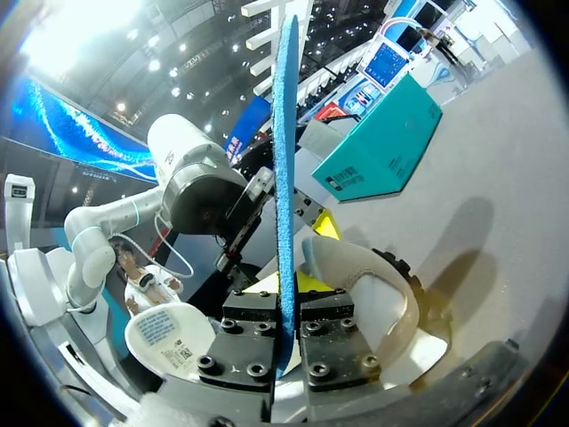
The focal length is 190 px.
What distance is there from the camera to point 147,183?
4.901 metres

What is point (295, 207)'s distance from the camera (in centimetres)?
17.4

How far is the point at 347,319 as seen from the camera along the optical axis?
66 mm

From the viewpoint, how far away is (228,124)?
247.16 inches

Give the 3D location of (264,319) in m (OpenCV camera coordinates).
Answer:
(-0.011, 0.050, 0.072)

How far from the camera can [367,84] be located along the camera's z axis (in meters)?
5.683

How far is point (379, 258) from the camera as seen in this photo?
10.0cm

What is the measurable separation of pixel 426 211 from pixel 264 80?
728.6 centimetres

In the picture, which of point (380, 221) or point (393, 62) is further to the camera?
point (393, 62)

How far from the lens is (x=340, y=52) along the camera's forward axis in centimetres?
565.2

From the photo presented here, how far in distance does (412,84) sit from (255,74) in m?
6.595

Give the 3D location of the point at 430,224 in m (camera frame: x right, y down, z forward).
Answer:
(0.170, 0.023, 0.178)

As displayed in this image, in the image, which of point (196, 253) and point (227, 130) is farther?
point (227, 130)

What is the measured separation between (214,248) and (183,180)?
264.2cm

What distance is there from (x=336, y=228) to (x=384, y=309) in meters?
0.086

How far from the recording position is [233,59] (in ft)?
14.405

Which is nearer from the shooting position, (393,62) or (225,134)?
(393,62)
